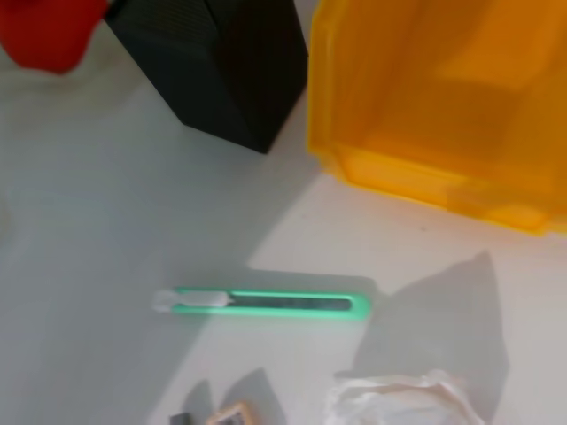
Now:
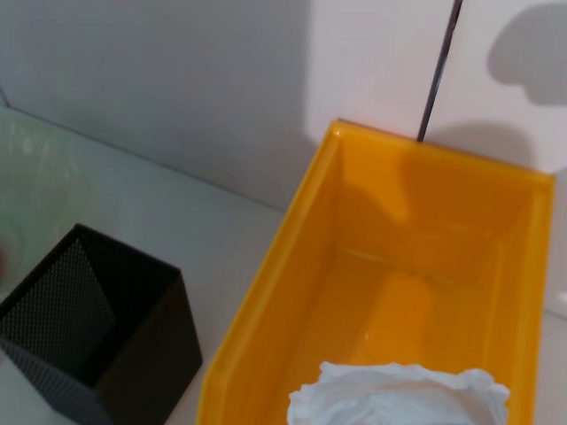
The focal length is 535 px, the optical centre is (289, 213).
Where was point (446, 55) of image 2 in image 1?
out of view
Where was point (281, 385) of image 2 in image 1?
[388, 84]
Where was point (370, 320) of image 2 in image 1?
[484, 12]
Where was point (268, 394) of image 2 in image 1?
[376, 87]
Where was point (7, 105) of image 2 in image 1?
out of view
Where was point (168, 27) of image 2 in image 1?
out of view
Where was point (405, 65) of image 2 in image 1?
out of view
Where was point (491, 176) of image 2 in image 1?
out of view
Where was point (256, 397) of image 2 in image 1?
[363, 77]
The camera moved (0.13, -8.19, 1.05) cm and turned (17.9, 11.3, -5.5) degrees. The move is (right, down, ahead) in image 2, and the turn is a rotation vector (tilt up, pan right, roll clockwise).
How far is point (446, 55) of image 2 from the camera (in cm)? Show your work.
Match in image 1: out of view, so can't triangulate
Estimated depth ≈ 29.2 cm
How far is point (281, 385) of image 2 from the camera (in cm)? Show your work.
Match in image 1: (388, 84)
Lens distortion: small
Without the rotation = (388, 84) rotated by (-17.9, -11.3, 5.5) degrees = (283, 259)
Shift in y = 259 − 385 = -126 px
Pixels from centre = 259 − 213 = 46 px
Depth = (focal length × move down − pixels from centre × move ahead) / shift = (535 × (-8.19) − 46 × 1.05) / (-126) = (-4381.65 − 48.3) / (-126) = -4429.95 / (-126) = 35.2 cm
